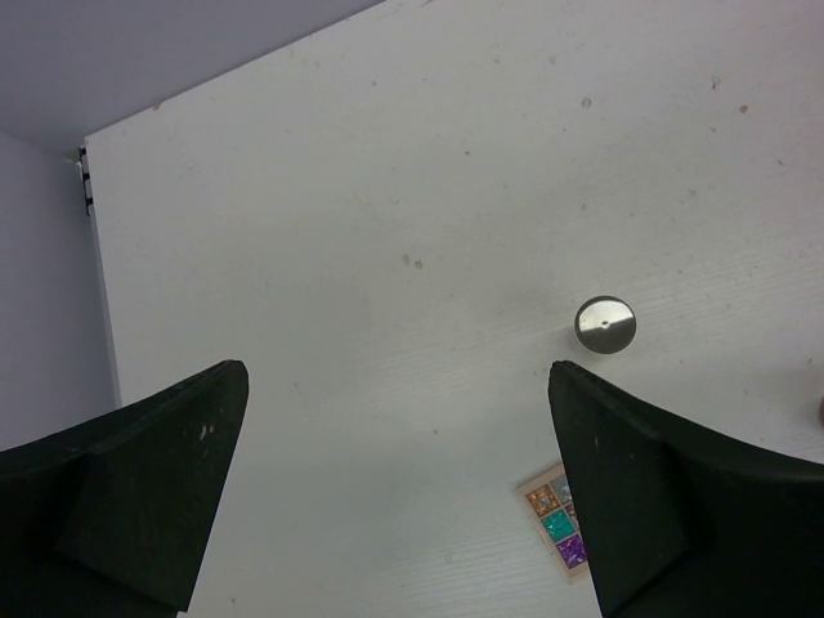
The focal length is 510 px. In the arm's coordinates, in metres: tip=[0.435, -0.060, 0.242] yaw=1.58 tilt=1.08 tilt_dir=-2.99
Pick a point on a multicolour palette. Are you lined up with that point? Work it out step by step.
Multicolour palette: at (547, 495)
Where the gripper would land if lowered straight down: (493, 391)
Error right in the picture ~ 0.036 m
Error up in the picture ~ -0.074 m
Picture right, in the arm's axes = (cos(yaw), sin(yaw)) = (cos(1.58), sin(1.58)) = (-0.009, 1.000)
Picture up, in the arm's axes = (-sin(yaw), cos(yaw)) = (-1.000, -0.009)
Move = error right * picture right + error up * picture up = 0.036 * (-0.009, 1.000) + (-0.074) * (-1.000, -0.009) = (0.074, 0.037) m
New position = tip + move = (0.435, -0.060) + (0.074, 0.037) = (0.509, -0.023) m
Distance to move = sqrt(0.074**2 + 0.037**2) = 0.083 m
Lined up (within 0.02 m)? 0.083 >= 0.02, so no
